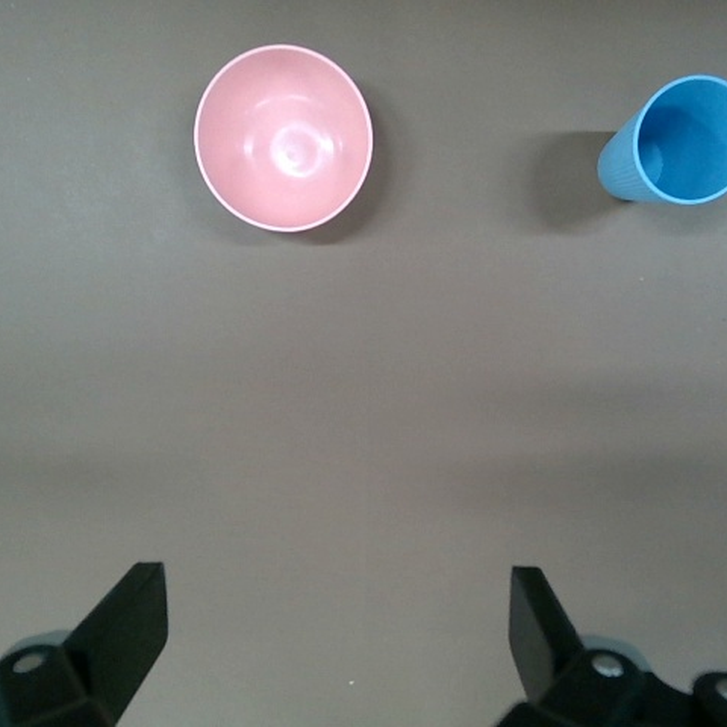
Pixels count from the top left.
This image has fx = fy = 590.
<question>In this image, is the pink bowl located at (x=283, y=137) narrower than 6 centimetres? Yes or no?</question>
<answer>No</answer>
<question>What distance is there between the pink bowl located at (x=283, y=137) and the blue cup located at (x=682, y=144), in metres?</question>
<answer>~0.319 metres</answer>
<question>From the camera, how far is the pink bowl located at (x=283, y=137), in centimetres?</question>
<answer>Approximately 48.0 centimetres.</answer>
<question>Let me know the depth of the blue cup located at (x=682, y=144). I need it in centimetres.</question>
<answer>I'd estimate 46.0 centimetres.</answer>
